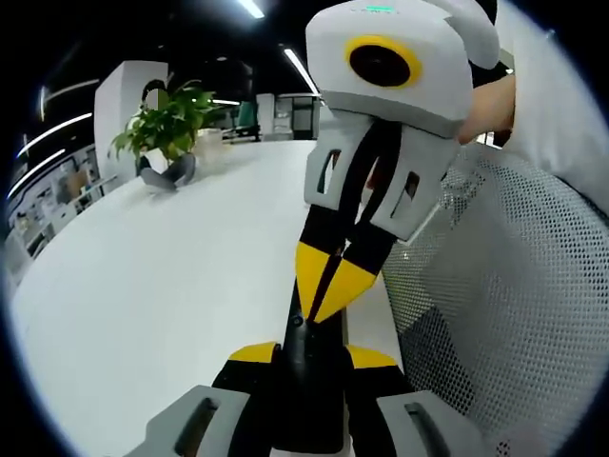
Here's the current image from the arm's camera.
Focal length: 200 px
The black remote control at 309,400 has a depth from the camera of 7.5 cm.
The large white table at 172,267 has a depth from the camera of 18.5 cm.
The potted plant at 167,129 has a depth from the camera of 36.8 cm.
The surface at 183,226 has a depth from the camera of 26.2 cm.
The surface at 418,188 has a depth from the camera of 8.7 cm.
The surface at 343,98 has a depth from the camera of 8.2 cm.
